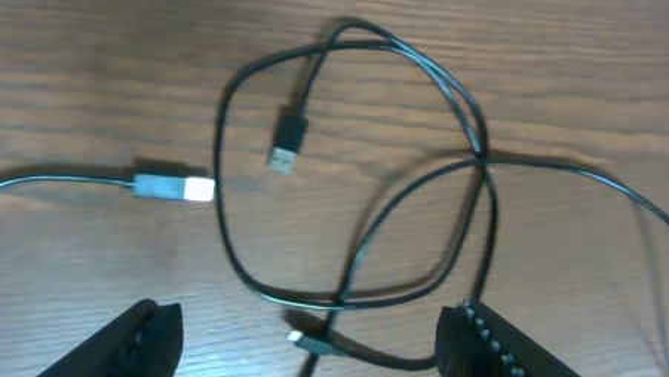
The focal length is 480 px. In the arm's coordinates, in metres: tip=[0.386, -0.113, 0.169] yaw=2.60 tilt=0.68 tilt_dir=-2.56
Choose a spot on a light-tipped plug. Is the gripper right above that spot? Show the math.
Light-tipped plug: at (177, 189)
Going straight down, the gripper lands at: (200, 265)
Offset right in the picture ≈ -0.015 m
Offset up in the picture ≈ 0.040 m
Picture right, in the arm's axes = (cos(yaw), sin(yaw)) = (cos(2.60), sin(2.60)) = (-0.857, 0.516)
Picture up, in the arm's axes = (-sin(yaw), cos(yaw)) = (-0.516, -0.857)
Move = offset right × picture right + offset up × picture up = -0.015 × (-0.857, 0.516) + 0.040 × (-0.516, -0.857) = (-0.008, -0.042) m
Goal = tip + move = (0.386, -0.113) + (-0.008, -0.042) = (0.378, -0.155) m
Length of the move = √((-0.008)² + (-0.042)²) = 0.043 m
Lined up (within 0.02 m)? 0.043 ≥ 0.02, so no
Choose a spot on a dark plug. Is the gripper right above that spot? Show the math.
Dark plug: at (289, 143)
Going straight down, the gripper lands at: (200, 265)
Offset right in the picture ≈ 0.046 m
Offset up in the picture ≈ 0.069 m
Picture right, in the arm's axes = (cos(yaw), sin(yaw)) = (cos(2.60), sin(2.60)) = (-0.857, 0.516)
Picture up, in the arm's axes = (-sin(yaw), cos(yaw)) = (-0.516, -0.857)
Move = offset right × picture right + offset up × picture up = 0.046 × (-0.857, 0.516) + 0.069 × (-0.516, -0.857) = (-0.075, -0.035) m
Goal = tip + move = (0.386, -0.113) + (-0.075, -0.035) = (0.311, -0.148) m
Length of the move = √((-0.075)² + (-0.035)²) = 0.083 m
Lined up (within 0.02 m)? 0.083 ≥ 0.02, so no
